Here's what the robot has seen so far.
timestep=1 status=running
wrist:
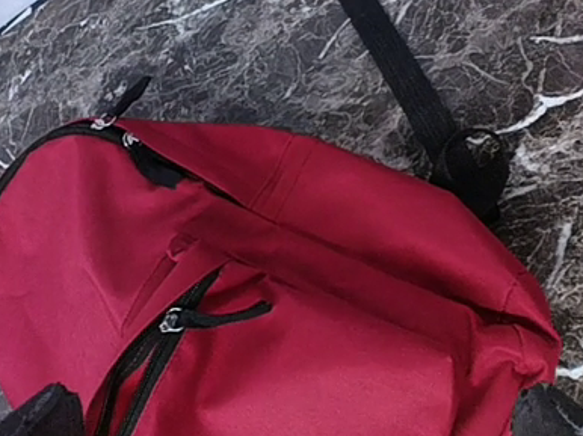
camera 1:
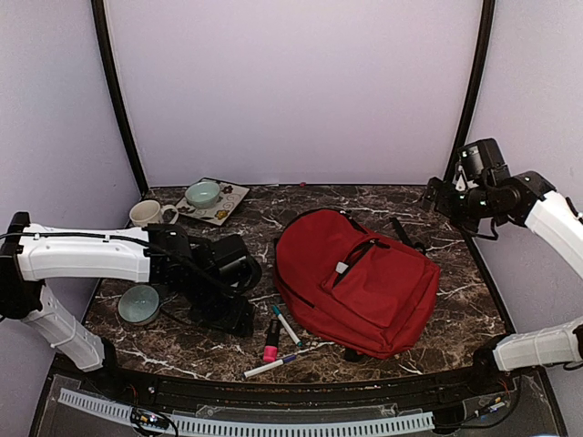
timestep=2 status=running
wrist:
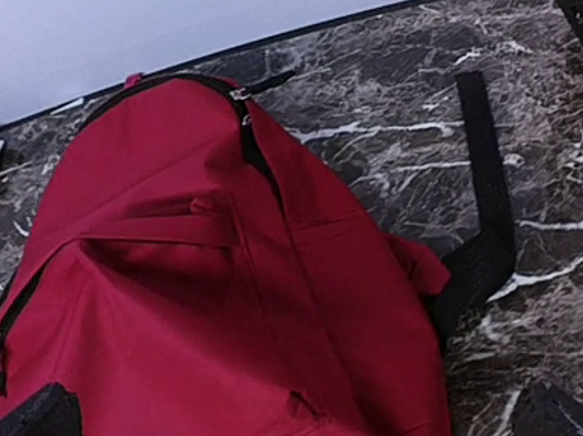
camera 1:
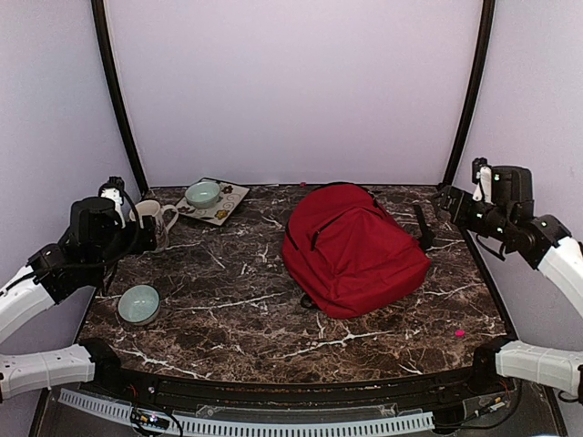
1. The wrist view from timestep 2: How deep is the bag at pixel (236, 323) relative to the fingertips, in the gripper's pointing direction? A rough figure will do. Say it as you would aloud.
fourteen centimetres
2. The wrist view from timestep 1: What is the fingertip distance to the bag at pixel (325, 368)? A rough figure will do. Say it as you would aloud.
fifteen centimetres
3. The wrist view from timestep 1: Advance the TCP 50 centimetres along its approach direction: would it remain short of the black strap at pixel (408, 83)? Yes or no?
no
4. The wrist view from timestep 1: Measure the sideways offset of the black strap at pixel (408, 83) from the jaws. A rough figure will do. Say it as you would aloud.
eight centimetres to the right
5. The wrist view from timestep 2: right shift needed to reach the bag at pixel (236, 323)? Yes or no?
no
